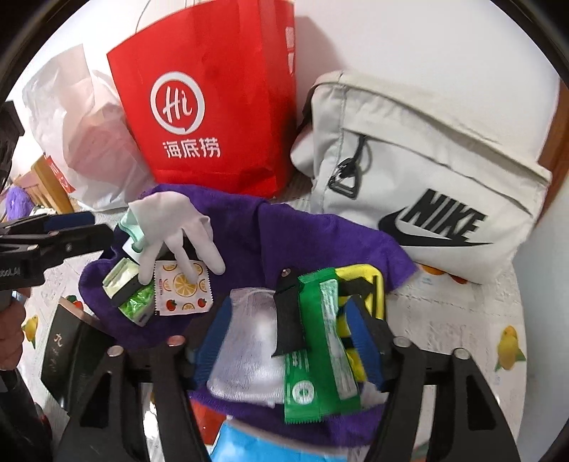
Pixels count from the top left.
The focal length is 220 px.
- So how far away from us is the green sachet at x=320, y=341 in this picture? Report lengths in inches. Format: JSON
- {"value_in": 5.7}
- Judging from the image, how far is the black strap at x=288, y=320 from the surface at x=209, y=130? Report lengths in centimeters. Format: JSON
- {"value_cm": 22.0}
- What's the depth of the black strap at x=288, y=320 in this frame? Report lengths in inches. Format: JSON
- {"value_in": 6.6}
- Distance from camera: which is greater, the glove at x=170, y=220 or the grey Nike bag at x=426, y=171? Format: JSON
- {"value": "glove"}
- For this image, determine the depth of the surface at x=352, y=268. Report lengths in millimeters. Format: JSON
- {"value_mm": 187}
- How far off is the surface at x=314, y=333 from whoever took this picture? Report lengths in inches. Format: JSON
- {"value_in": 6.0}
